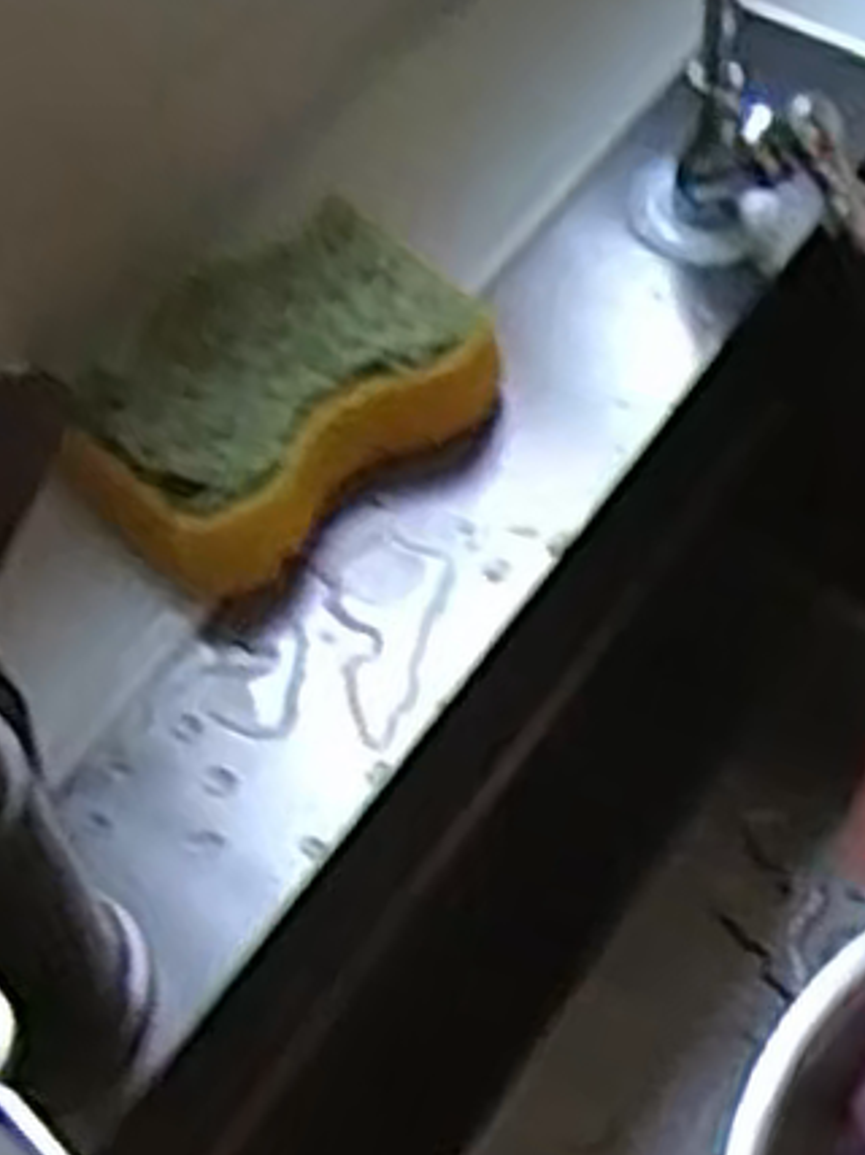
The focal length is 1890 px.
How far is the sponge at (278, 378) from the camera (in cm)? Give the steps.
Edge pixels: (107, 526), (443, 274)
Actual size ≈ 10.7 cm
Size in the image = √((443 - 107)² + (526 - 274)²) = 420 px
Distance from the camera = focal length × actual size / size in the image = 1890 × 10.7 / 420 = 48.1 cm
